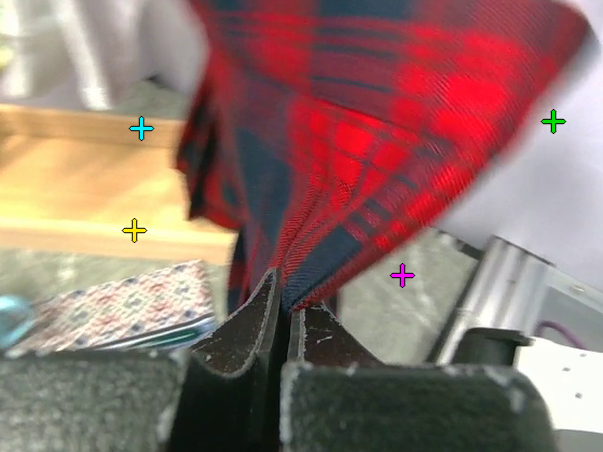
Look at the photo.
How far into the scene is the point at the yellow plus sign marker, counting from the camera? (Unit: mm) ~536 millimeters
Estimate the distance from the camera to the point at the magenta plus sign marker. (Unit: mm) ~591 millimeters
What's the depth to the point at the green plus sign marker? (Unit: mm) ~505 millimeters
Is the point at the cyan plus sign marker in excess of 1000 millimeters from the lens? no
